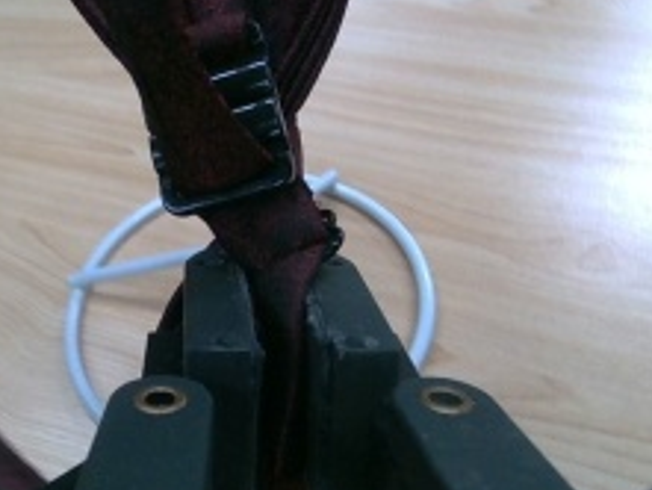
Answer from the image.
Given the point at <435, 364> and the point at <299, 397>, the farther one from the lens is the point at <435, 364>.
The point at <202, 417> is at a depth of 7 centimeters.
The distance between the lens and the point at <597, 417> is 21 centimeters.
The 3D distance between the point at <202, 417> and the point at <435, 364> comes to 16 centimeters.
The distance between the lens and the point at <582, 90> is 31 centimeters.
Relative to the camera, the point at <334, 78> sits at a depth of 33 centimeters.
